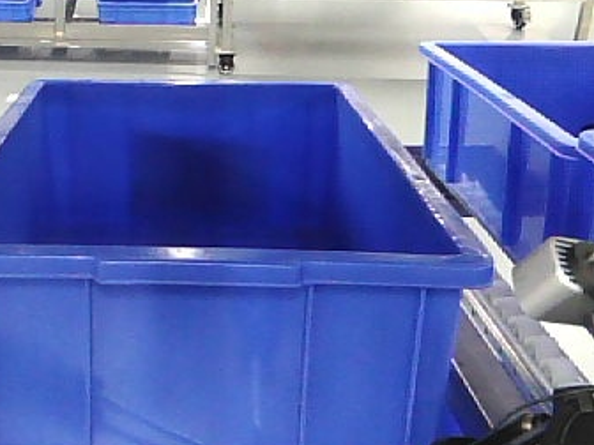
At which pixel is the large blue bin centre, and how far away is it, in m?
(131, 274), 0.510 m
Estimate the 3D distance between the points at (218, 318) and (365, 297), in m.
0.091
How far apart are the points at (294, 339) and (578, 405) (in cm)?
23.6
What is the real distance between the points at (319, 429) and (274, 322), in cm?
8.4
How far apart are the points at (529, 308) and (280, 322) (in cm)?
24.6
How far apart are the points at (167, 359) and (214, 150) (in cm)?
44.8
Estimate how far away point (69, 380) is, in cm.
55.6
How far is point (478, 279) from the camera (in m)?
0.515
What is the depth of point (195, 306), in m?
0.539
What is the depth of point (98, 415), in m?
0.562
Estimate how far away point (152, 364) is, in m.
0.550
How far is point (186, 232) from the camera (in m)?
0.986
